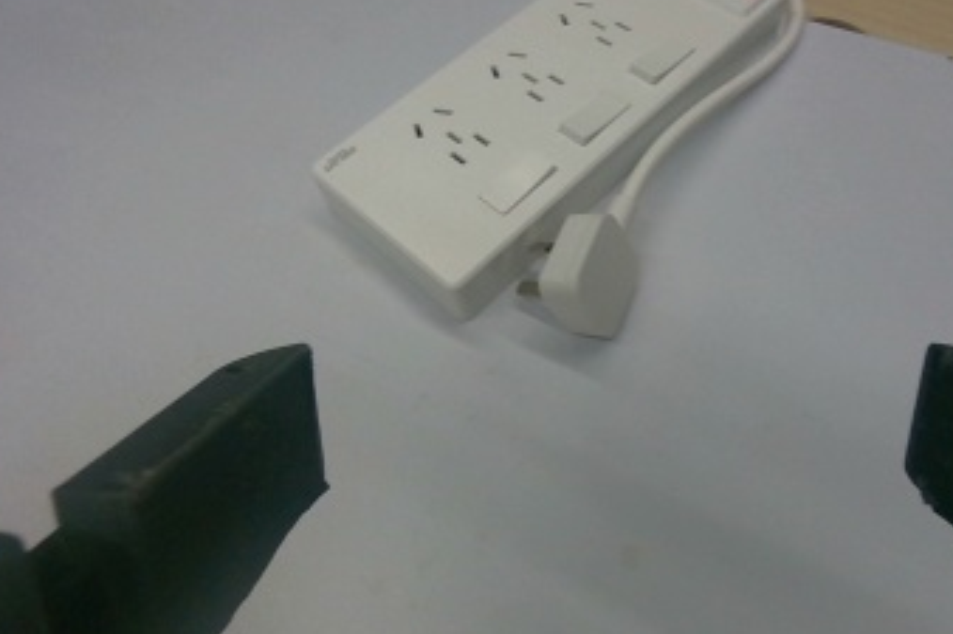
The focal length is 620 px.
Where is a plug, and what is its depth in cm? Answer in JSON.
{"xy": [587, 286], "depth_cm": 20.4}
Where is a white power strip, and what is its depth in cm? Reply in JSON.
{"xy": [511, 139], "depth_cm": 24.1}
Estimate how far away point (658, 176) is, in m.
0.26
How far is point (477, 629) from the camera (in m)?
0.18
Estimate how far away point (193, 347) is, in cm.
23.3
